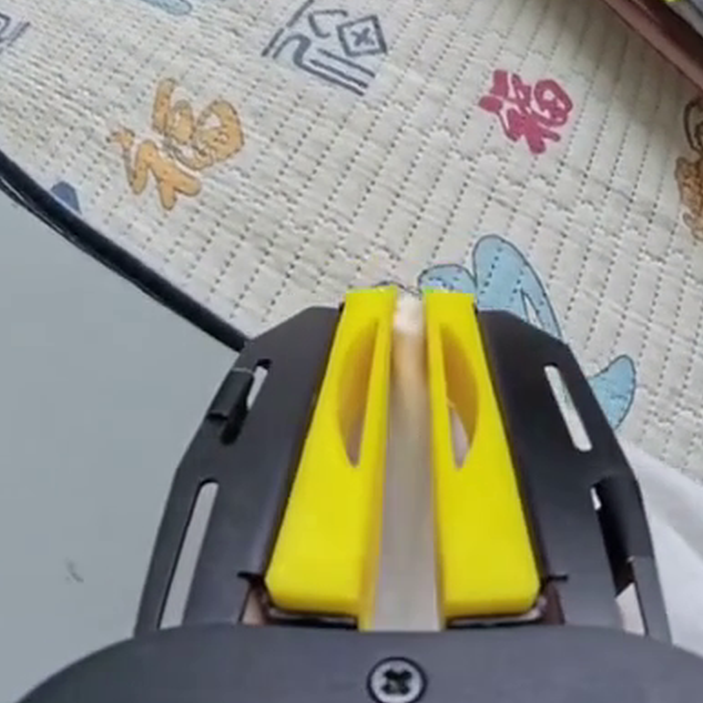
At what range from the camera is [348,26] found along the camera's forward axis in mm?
312

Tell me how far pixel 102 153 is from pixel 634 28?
40.1 centimetres

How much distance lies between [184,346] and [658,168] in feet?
1.025

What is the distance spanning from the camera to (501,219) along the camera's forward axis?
0.286m

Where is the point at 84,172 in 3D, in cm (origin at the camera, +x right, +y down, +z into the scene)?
(-17.6, -11.0, 29.7)

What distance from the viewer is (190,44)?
314 millimetres

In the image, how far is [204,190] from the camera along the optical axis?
29.2 centimetres

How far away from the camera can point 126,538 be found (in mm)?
234

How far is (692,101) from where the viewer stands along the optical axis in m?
0.291

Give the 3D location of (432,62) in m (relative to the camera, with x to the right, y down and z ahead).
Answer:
(0.051, -0.193, 0.304)

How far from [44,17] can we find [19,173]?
0.531ft

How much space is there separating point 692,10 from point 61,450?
1.487ft

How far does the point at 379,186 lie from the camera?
290 millimetres

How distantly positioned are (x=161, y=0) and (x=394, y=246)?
0.276 meters

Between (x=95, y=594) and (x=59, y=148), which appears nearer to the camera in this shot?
(x=95, y=594)

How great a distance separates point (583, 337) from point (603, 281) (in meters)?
0.038

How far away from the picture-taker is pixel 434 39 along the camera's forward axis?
0.308 meters

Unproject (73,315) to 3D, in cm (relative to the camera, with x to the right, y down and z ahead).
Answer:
(-15.0, -1.5, 25.6)

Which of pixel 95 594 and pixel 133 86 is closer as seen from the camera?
pixel 95 594

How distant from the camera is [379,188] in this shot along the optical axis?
29.0 centimetres
